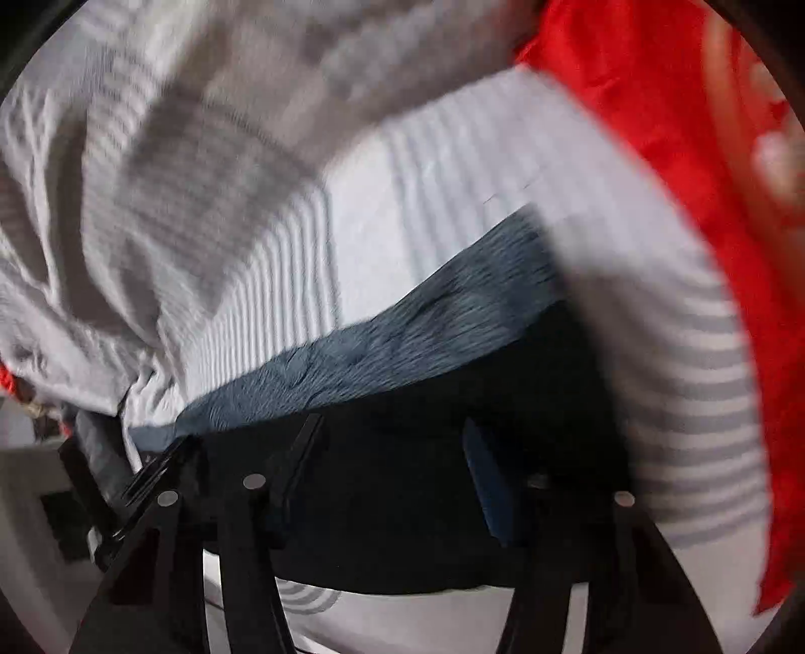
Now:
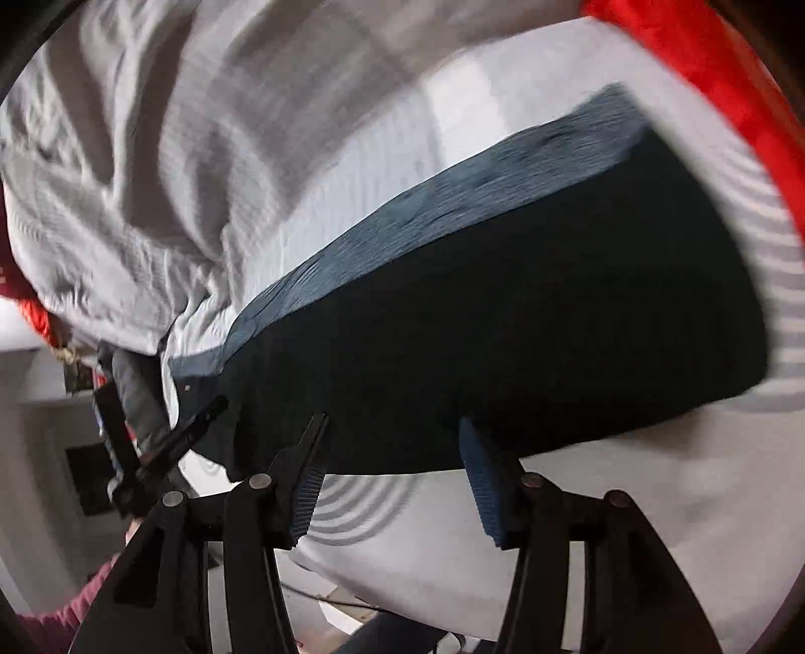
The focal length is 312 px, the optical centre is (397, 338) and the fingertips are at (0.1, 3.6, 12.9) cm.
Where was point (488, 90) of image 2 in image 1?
[390, 188]
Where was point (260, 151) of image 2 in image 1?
[174, 260]
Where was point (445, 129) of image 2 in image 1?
[341, 247]
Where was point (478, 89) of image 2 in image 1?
[379, 189]
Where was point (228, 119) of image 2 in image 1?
[138, 230]
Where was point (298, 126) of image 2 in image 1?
[204, 234]
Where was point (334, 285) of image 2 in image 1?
[245, 422]
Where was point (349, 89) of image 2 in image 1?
[247, 194]
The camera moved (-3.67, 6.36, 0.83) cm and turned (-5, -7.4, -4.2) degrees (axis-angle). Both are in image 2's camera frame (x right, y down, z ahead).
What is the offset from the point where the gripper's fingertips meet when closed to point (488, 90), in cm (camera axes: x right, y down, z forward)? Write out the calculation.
Match in image 1: (390, 188)
Lens distortion: too large to triangulate
Estimated depth ≈ 15.0 cm
Right of the camera ≈ 6.0 cm
Down from the camera ≈ -16.4 cm
Offset = (right, down, depth) − fingertips = (6.0, -16.4, 15.0) − (0.1, 3.6, 12.9) = (5.9, -20.0, 2.1) cm
Would closing now pinch that exact spot? no
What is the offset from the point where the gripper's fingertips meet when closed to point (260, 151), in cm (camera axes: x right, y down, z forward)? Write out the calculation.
Match in image 1: (174, 260)
Lens distortion: too large to triangulate
Estimated depth ≈ 21.3 cm
Right of the camera ≈ -11.8 cm
Down from the camera ≈ -16.1 cm
Offset = (right, down, depth) − fingertips = (-11.8, -16.1, 21.3) − (0.1, 3.6, 12.9) = (-11.9, -19.7, 8.4) cm
Would closing now pinch that exact spot? no
